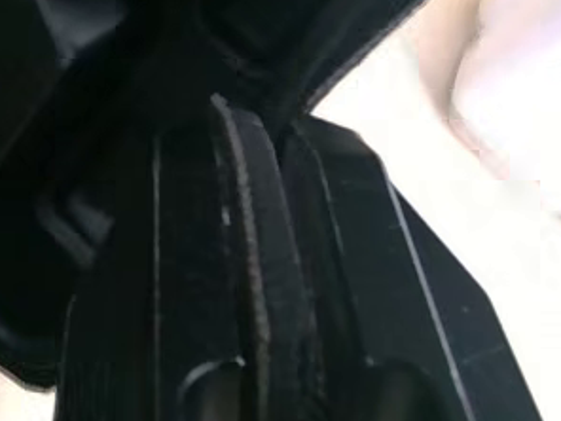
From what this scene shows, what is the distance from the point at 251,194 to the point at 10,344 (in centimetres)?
6.1

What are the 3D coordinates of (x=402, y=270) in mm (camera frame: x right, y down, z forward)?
(10, 5, 67)

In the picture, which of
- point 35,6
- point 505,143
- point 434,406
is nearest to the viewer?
point 434,406

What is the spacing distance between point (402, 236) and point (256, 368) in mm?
19

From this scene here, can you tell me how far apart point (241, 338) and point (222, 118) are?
1.23 inches

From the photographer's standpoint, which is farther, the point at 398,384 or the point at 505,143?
the point at 505,143

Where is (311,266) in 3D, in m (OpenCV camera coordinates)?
(0.003, 0.005, 0.068)

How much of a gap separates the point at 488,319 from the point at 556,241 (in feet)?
0.836

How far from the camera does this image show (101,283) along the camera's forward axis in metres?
0.064

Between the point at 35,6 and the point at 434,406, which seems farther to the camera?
the point at 35,6

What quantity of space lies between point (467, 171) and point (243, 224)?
0.241 metres

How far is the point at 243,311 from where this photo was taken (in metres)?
0.062

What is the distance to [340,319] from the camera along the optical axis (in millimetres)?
63

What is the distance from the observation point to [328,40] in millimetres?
89

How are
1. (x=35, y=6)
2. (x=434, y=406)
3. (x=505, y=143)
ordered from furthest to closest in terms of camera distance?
(x=505, y=143)
(x=35, y=6)
(x=434, y=406)

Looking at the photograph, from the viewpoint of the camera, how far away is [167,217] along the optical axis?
2.71 inches

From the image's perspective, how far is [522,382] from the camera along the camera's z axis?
63 mm

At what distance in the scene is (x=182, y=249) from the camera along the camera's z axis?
66 millimetres

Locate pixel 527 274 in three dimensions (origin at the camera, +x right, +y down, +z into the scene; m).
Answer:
(0.090, 0.023, 0.292)

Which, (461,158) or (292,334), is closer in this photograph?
(292,334)

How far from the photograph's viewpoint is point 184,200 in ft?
0.235

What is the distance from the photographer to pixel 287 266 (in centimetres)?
6.5
